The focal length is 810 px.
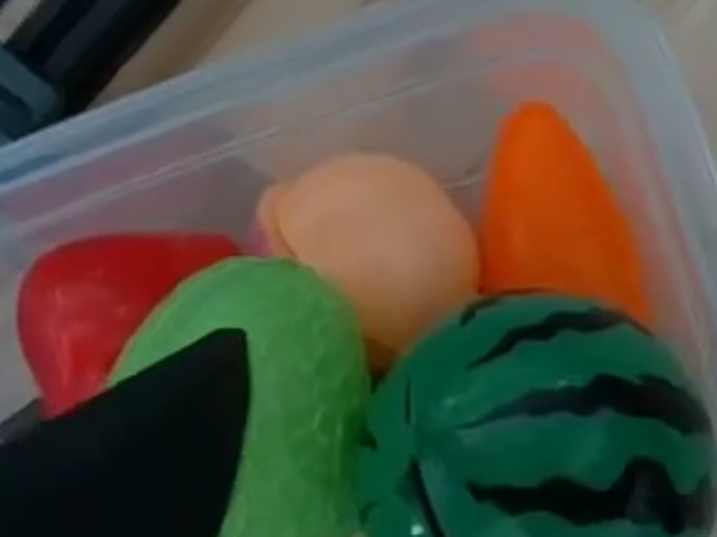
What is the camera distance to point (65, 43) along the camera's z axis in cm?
22.7

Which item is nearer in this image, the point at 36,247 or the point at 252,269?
the point at 252,269

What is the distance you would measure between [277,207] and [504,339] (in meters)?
0.07

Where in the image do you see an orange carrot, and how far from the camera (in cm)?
(558, 215), 17.5 cm

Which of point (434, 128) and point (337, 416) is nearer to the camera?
point (337, 416)

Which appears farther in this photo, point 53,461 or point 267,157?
point 267,157

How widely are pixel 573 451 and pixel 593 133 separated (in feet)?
0.36

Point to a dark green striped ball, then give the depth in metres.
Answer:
(548,476), 0.117 metres

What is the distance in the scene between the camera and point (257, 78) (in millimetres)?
137

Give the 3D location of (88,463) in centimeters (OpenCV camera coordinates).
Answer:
(-2.3, 1.7, 7.2)

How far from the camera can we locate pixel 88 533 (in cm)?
7.1

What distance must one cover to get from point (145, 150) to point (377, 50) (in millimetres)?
47

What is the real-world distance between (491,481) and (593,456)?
0.051 ft

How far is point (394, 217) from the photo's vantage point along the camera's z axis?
0.18 metres

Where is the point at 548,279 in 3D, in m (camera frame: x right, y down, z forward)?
(0.042, 0.002, 0.174)

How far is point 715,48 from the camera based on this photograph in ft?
0.63

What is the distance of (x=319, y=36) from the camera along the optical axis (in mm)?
134

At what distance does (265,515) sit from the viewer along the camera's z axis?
0.14 meters

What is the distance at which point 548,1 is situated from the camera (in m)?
0.12
